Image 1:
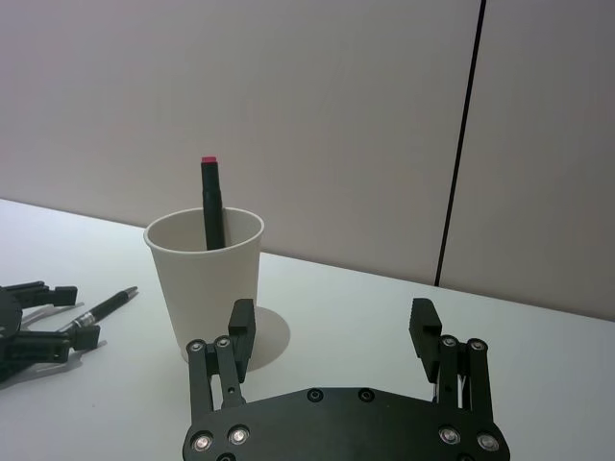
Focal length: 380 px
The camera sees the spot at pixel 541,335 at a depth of 35.3 cm.
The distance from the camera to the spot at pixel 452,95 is 35.5 cm.
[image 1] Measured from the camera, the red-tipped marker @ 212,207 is 31.1 cm away.
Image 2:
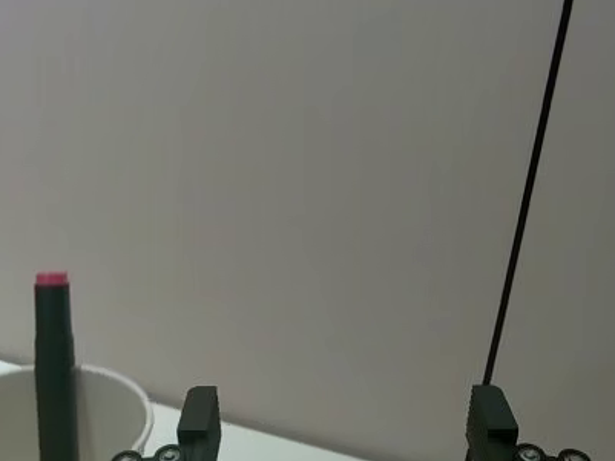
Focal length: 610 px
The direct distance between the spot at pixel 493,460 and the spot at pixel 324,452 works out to 27.4 cm.
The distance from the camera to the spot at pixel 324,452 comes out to 40.1 cm.
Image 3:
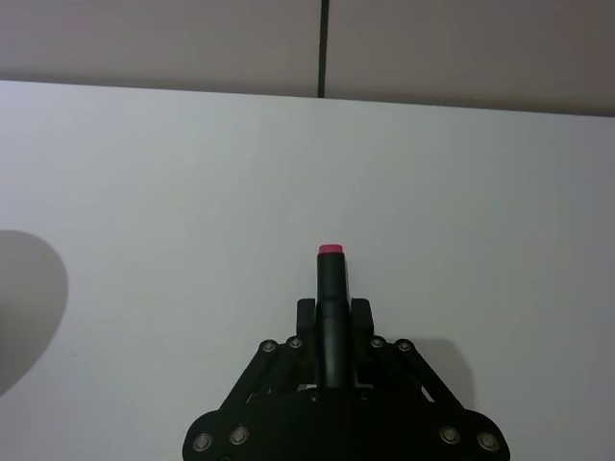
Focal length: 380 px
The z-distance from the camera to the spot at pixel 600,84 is 24.3 cm.
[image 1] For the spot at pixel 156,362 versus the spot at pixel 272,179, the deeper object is the spot at pixel 272,179.
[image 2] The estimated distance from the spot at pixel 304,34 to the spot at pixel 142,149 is 12.7 cm.
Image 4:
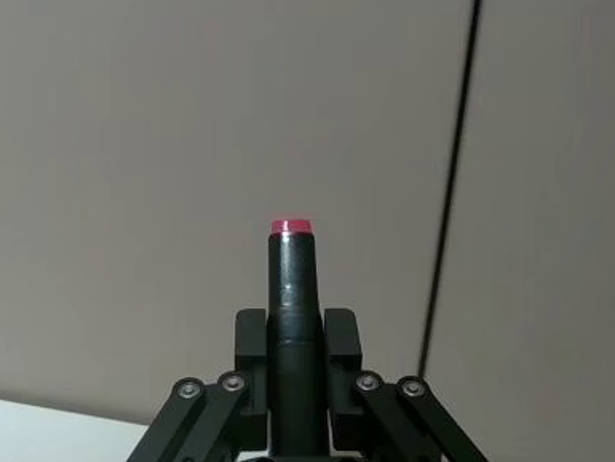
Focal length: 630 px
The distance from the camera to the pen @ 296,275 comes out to 16.7 cm.
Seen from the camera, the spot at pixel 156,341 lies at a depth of 37.2 cm.
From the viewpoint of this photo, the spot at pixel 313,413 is 15.3 cm away.
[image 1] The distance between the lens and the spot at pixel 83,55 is 48.9 cm.
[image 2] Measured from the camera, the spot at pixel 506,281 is 34.3 cm away.
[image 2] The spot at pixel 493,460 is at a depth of 14.6 cm.
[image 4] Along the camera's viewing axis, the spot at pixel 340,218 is 32.0 cm out.
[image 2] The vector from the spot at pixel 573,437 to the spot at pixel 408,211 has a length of 17.0 cm.
